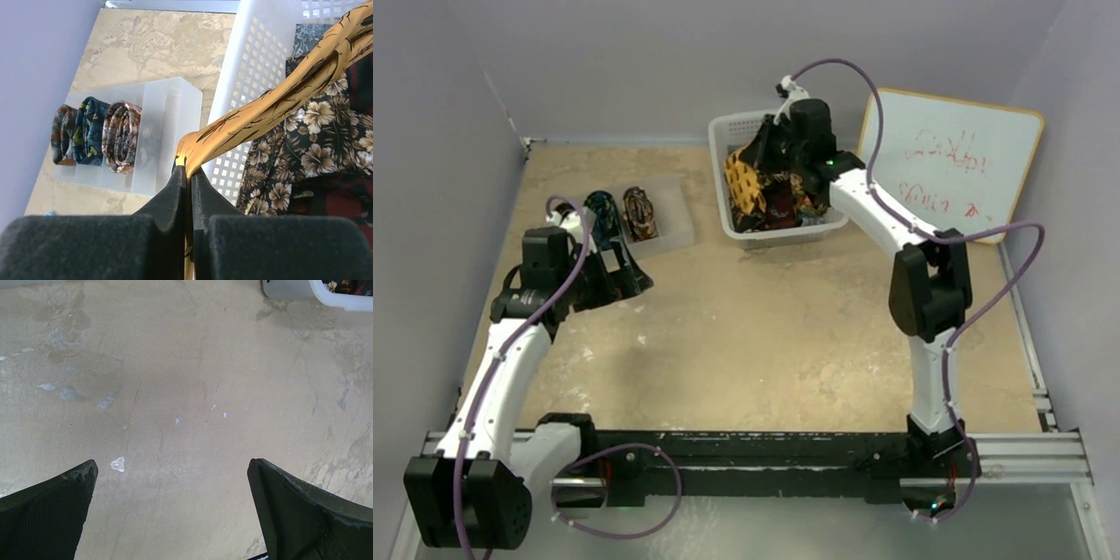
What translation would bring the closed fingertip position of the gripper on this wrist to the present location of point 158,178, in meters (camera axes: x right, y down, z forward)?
(-0.046, 0.044, 0.261)

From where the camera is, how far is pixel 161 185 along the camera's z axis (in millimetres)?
404

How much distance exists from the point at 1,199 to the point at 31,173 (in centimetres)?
8.6

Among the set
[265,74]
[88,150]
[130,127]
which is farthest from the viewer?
[88,150]

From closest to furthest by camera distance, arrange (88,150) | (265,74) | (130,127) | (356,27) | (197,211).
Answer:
(197,211) < (356,27) < (265,74) < (130,127) < (88,150)

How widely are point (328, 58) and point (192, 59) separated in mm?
313

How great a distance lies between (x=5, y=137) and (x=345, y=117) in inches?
25.90

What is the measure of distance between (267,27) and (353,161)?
0.545 feet

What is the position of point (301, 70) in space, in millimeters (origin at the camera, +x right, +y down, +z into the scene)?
(59, -36, 130)

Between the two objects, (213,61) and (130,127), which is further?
(213,61)

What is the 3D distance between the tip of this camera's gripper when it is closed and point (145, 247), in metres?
0.117

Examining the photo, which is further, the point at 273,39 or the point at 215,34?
the point at 215,34

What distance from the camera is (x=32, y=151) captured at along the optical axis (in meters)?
0.628

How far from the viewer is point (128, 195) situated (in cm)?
44.8

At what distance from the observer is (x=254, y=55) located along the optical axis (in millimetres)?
276

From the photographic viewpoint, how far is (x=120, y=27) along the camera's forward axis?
1.820 ft

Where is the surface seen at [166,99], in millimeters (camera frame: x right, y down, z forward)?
(-34, -69, 434)

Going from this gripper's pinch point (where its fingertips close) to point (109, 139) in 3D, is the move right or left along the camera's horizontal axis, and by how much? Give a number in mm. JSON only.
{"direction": "left", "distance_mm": 121}

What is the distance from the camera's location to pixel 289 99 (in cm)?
13.0

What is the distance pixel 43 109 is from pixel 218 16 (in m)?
0.466

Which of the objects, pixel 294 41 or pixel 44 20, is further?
pixel 44 20

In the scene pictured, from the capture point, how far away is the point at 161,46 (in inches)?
18.61

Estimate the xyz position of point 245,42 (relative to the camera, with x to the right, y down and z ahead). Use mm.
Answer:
(61, -102, 265)

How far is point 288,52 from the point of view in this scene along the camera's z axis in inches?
11.94

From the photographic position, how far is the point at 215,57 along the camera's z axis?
0.400 metres

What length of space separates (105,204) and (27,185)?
1.002ft

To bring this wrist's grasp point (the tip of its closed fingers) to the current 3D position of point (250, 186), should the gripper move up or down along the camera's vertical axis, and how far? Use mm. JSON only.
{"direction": "down", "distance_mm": 30}
